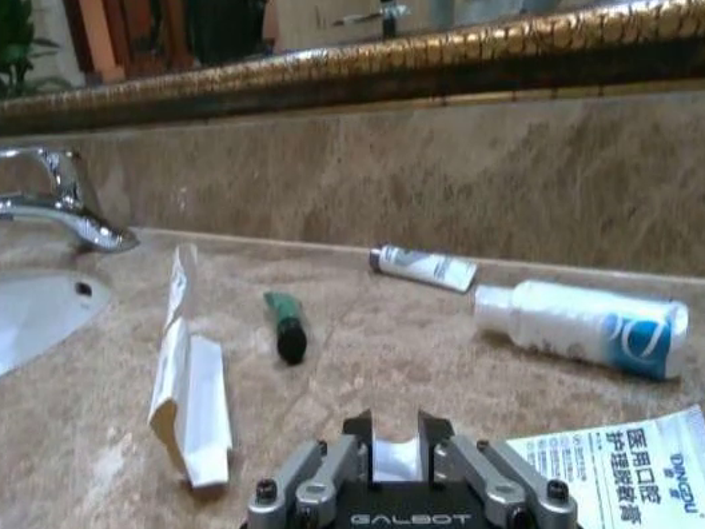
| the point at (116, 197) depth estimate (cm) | 74.1 |
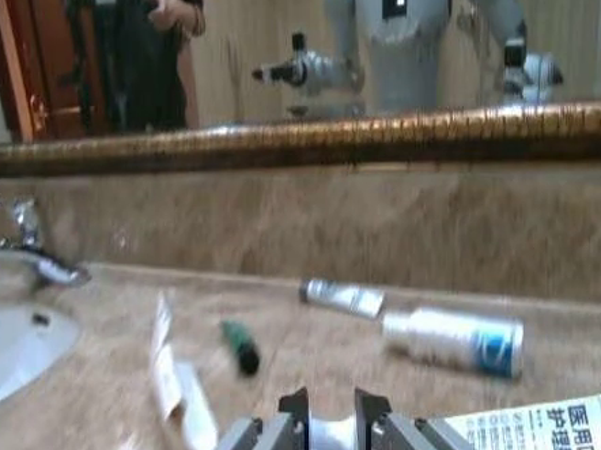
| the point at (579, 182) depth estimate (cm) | 48.6 |
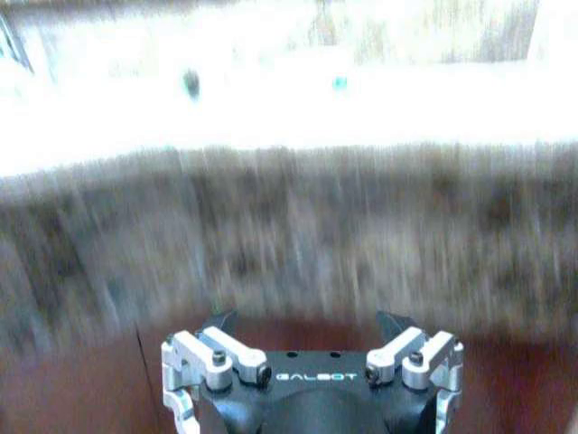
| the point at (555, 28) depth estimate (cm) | 52.6 |
